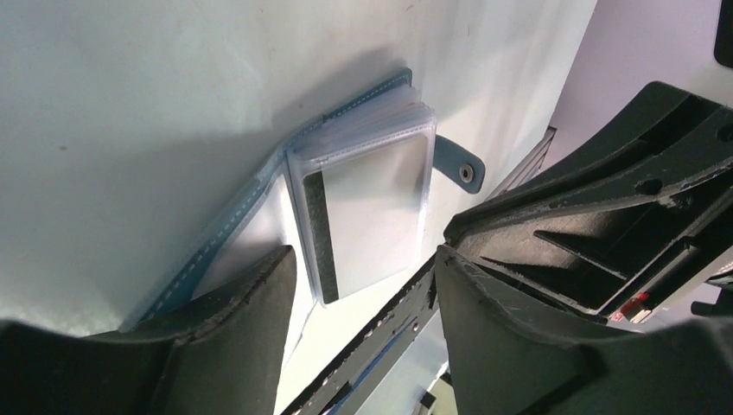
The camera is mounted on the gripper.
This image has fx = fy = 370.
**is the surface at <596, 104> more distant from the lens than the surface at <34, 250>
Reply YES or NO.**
YES

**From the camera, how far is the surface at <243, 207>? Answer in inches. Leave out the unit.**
5.2

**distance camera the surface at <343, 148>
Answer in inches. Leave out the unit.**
5.3

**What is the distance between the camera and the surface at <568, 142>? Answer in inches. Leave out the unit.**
25.4

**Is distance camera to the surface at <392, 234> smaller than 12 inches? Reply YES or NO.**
YES

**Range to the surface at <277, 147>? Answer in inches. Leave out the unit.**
5.3

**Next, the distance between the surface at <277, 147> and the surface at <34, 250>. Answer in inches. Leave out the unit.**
2.9

